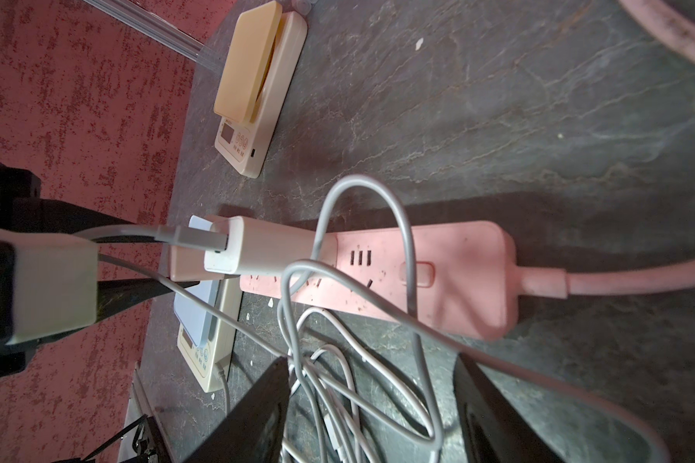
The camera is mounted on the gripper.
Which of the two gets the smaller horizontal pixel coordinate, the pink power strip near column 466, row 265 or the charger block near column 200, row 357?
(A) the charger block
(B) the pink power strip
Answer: A
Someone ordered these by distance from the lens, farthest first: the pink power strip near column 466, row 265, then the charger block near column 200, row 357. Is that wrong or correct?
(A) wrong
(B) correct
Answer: A
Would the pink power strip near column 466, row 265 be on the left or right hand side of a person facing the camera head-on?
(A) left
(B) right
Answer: A
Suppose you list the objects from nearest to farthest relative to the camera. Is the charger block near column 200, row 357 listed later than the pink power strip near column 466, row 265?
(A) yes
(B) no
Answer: A
